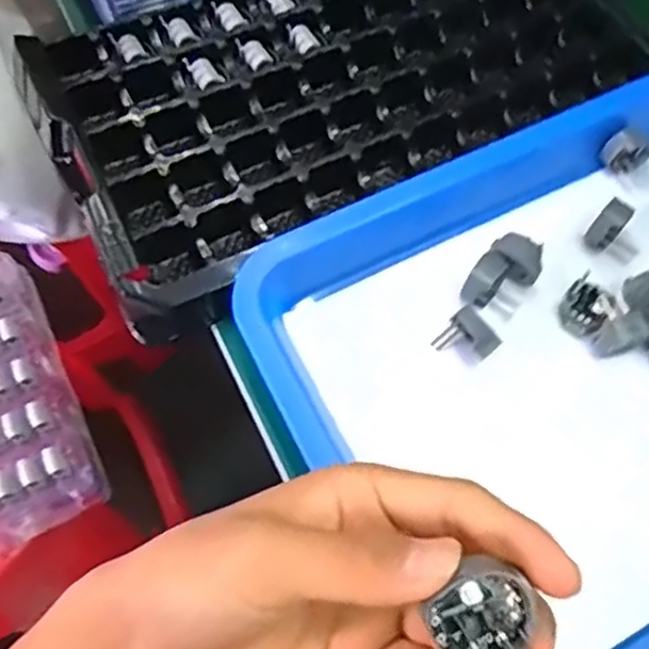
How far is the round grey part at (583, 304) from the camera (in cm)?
37.1
